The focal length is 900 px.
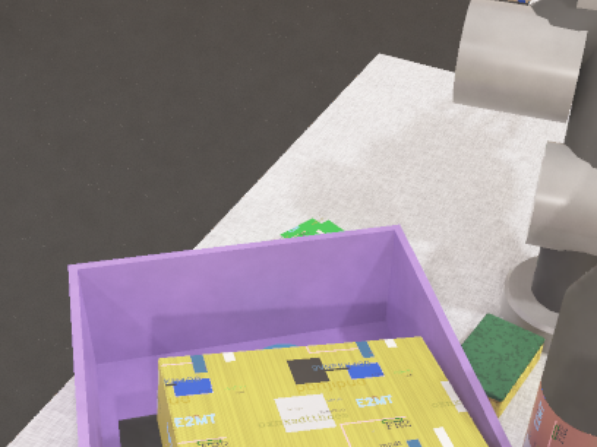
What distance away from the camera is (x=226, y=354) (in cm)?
69.4

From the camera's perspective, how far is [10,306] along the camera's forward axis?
208.0cm

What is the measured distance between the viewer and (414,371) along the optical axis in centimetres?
69.7

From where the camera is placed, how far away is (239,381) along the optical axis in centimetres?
66.6

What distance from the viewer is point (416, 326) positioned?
805 mm

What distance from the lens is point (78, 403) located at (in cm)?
66.5
